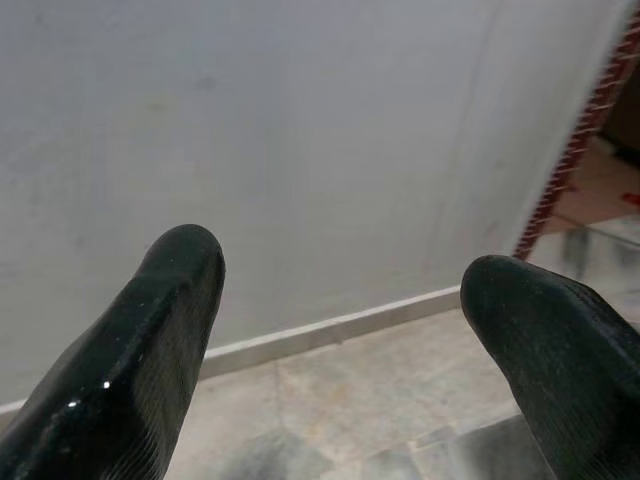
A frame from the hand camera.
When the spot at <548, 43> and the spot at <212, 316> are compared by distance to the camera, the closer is the spot at <212, 316>.
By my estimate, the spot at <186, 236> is 0.093 m from the camera.
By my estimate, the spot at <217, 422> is 0.857 m from the camera.
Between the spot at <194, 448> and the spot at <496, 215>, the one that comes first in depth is the spot at <194, 448>.
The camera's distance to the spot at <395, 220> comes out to 0.840 m.
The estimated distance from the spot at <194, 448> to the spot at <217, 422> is 0.064 m.
